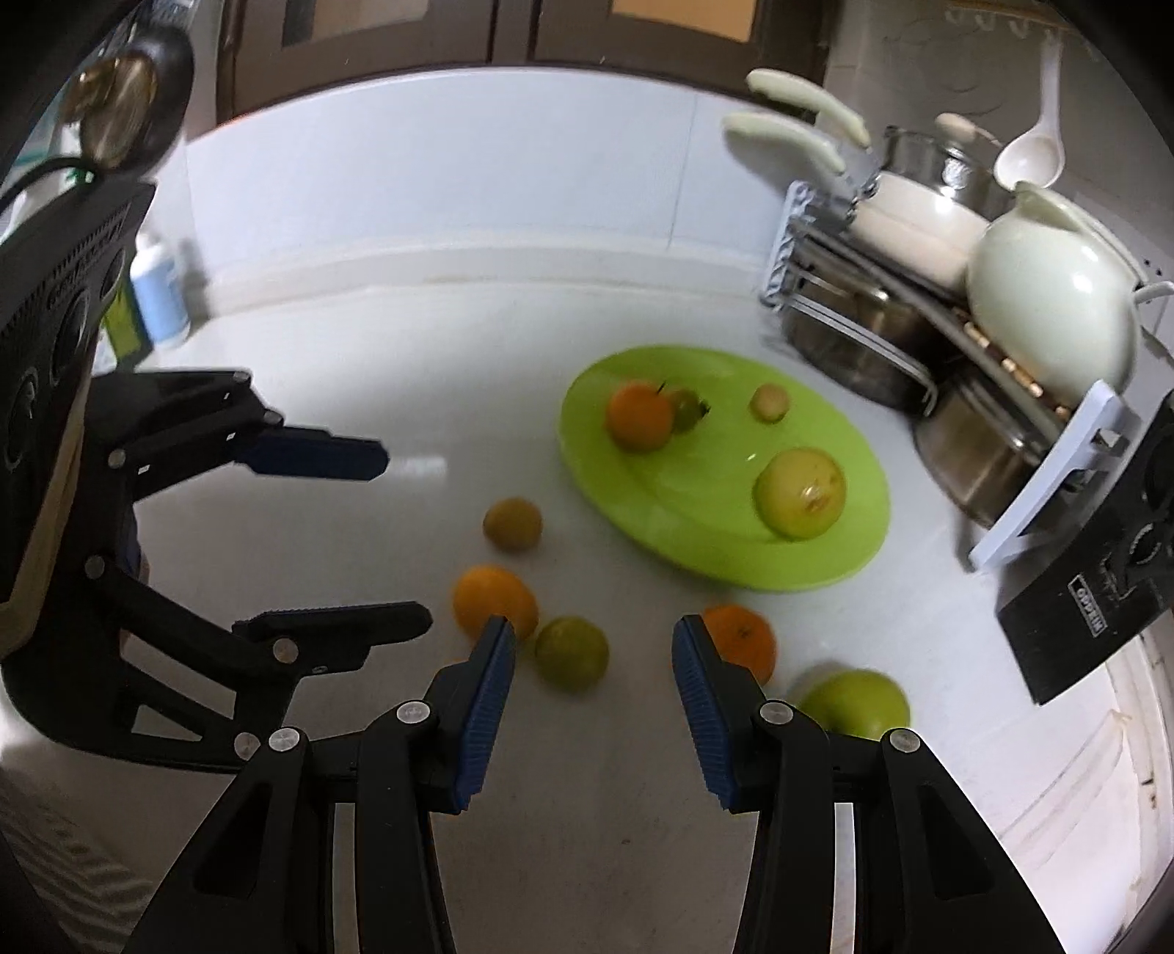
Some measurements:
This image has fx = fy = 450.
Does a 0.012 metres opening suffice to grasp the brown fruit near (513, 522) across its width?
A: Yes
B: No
B
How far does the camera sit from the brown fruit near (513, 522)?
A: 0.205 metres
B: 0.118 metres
A
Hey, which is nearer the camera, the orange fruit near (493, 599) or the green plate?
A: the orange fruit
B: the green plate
A
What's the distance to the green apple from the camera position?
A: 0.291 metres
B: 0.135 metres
B
